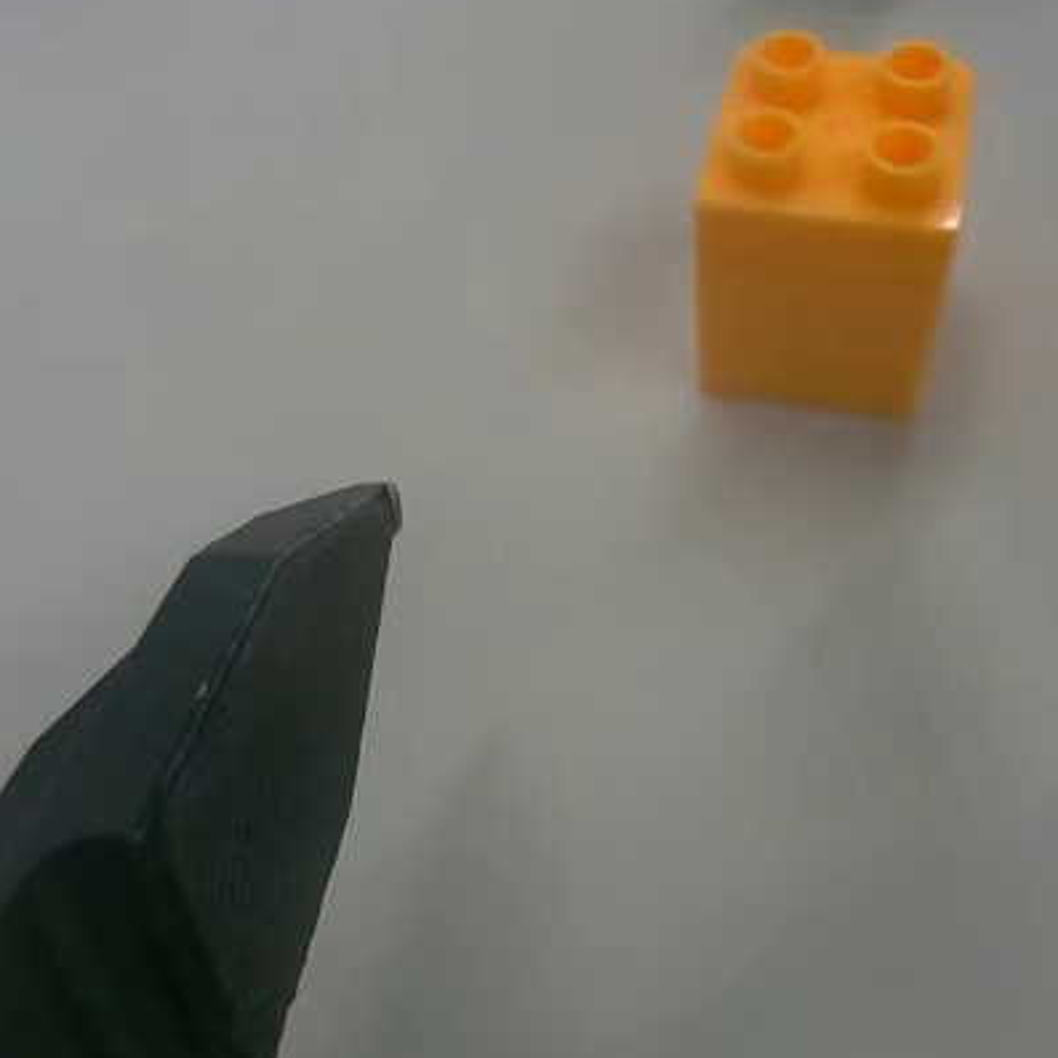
To grasp the orange-yellow cube, the gripper must open about 3.1 centimetres.
Measured along its longest side, the orange-yellow cube is about 4.7 centimetres.
In camera coordinates, the orange-yellow cube has a depth of 12.3 centimetres.
